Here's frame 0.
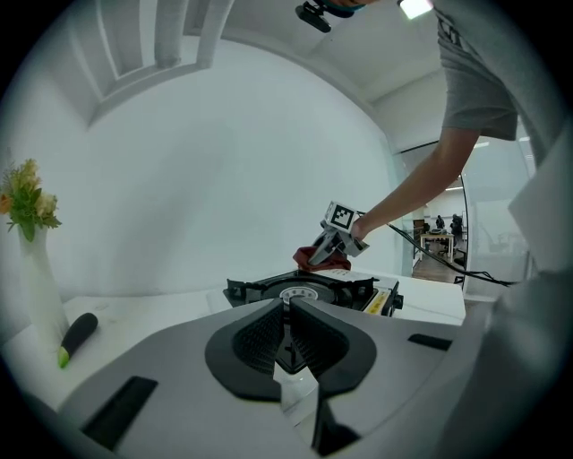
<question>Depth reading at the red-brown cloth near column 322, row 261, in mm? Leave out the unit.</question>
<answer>374</answer>
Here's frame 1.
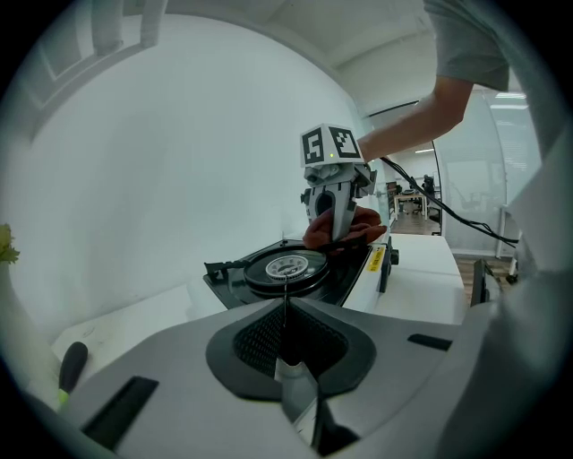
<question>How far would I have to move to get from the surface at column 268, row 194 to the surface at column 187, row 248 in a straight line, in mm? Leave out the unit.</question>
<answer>374</answer>
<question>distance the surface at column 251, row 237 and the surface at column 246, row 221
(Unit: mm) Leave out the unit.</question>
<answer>66</answer>
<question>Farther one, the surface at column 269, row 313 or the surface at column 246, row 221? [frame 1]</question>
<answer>surface at column 246, row 221</answer>
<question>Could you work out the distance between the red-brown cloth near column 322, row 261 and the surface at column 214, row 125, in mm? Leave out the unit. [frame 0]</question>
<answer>667</answer>
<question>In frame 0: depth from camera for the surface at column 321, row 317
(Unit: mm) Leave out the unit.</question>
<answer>70</answer>
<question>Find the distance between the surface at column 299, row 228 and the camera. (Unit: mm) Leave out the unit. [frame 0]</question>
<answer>629</answer>
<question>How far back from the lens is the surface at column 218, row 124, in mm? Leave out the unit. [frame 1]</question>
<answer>404</answer>
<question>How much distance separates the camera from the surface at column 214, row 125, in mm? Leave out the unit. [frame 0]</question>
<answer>439</answer>
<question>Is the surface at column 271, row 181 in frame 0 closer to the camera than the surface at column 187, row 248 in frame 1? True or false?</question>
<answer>False.</answer>
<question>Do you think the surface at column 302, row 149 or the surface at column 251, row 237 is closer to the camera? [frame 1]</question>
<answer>surface at column 302, row 149</answer>
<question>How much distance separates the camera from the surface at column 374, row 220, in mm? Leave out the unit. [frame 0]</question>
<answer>341</answer>
